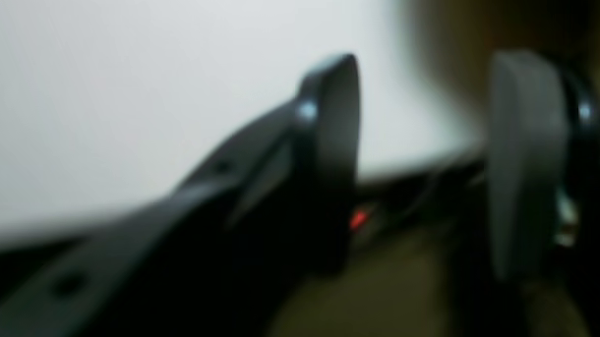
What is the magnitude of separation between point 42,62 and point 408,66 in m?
0.115

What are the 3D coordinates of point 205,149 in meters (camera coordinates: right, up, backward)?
(-0.029, 0.007, -0.186)

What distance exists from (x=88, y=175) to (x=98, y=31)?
4.5 cm

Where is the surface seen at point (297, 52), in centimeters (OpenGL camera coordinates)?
(0.0, 3.9, -18.0)

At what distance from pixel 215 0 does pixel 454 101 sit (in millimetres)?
85

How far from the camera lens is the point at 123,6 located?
0.604 ft

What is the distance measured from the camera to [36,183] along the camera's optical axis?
0.191 m

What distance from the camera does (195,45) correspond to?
183 millimetres

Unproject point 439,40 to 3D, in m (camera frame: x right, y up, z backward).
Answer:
(0.047, 0.043, -0.174)

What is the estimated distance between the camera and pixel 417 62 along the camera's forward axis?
0.577 ft

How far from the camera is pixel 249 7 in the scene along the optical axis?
180 millimetres

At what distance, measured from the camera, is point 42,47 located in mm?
188

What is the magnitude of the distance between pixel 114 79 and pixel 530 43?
0.450 feet

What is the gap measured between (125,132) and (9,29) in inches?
1.84

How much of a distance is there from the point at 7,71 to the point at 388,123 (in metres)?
0.119

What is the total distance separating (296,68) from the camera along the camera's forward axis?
0.180 metres

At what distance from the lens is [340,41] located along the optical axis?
178mm

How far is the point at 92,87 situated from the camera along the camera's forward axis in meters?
0.187
